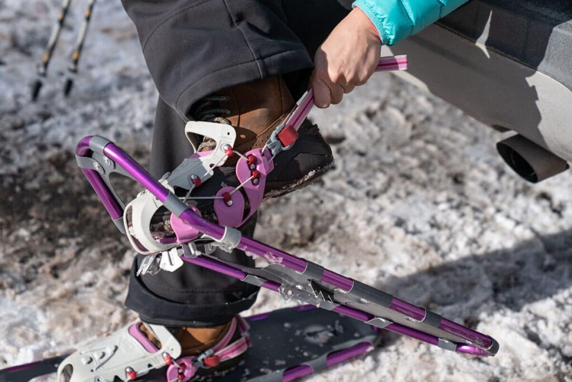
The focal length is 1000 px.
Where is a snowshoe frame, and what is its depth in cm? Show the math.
Pixel: (281, 262)
Endpoints: (75, 153), (493, 354)
Apparent size = √((493 − 75)² + (354 − 153)²) = 464 px
True size ≈ 56.0 cm
Depth = focal length × true size / apparent size = 1000 × 56.0 / 464 = 120.7 cm
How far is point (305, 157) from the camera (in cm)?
116.6
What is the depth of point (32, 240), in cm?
159.0
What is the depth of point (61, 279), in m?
1.517
